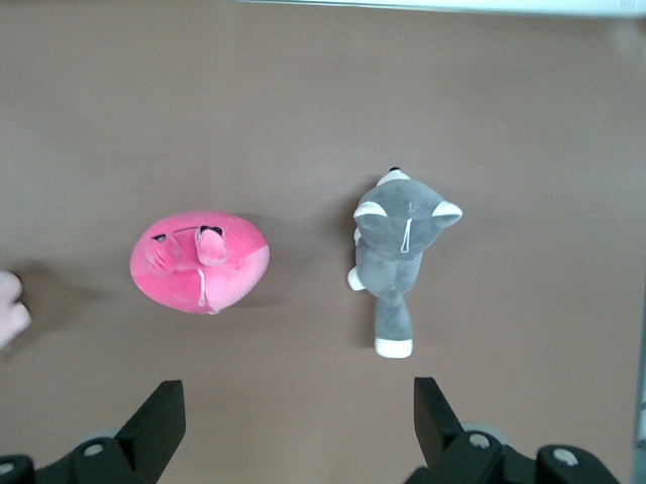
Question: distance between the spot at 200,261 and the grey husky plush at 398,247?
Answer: roughly 9.9 in

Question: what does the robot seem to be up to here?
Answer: picking up plush toys

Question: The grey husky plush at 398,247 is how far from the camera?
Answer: Maybe 20.4 in.

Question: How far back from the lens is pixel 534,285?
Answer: Around 26.7 in.

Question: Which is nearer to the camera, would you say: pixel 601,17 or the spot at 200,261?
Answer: Closer: the spot at 200,261

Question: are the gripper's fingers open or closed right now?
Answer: open

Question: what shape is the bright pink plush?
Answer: rounded, like an oval

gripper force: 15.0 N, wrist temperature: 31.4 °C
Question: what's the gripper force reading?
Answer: 15.0 N

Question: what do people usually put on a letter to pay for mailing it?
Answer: a stamp

